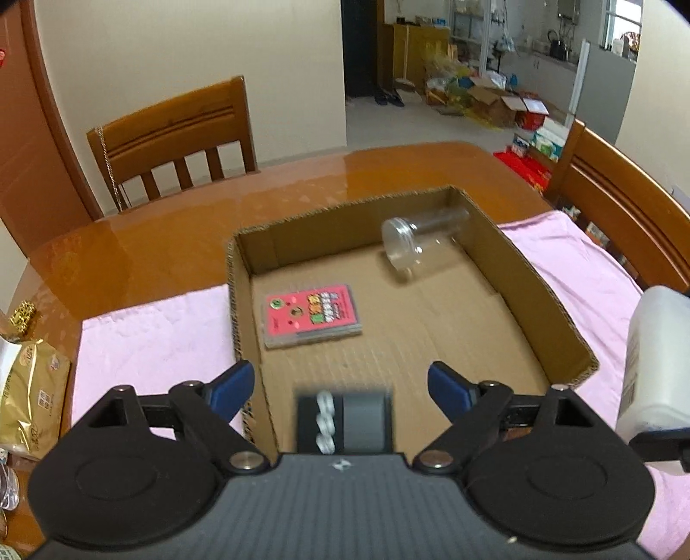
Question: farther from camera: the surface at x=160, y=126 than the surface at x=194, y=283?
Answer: Yes

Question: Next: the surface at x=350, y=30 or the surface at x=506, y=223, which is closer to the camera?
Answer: The surface at x=506, y=223

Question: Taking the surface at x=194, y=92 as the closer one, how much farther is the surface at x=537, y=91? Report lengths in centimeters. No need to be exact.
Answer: 251 cm

